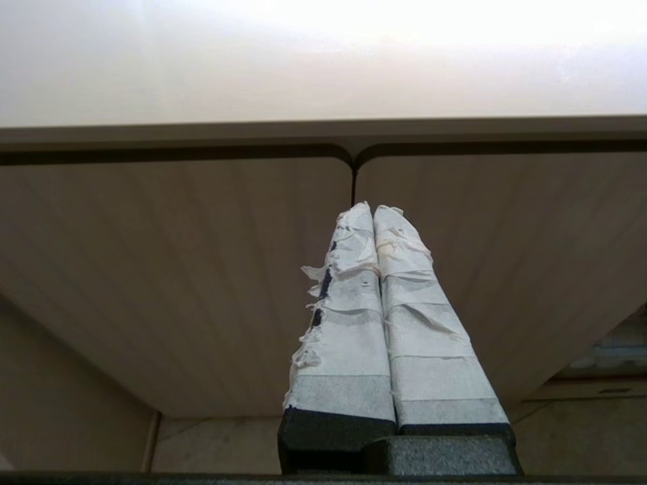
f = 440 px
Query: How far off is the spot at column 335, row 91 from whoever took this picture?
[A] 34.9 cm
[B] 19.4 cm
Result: A
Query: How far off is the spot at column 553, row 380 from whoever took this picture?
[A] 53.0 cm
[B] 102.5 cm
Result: B
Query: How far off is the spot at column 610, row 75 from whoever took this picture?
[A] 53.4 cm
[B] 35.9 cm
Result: B
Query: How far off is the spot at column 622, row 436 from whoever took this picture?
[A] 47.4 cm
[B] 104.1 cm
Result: B
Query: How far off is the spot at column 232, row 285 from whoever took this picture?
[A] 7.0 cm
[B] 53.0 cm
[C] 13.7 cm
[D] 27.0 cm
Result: B
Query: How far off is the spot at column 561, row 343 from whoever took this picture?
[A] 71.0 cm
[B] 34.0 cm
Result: A
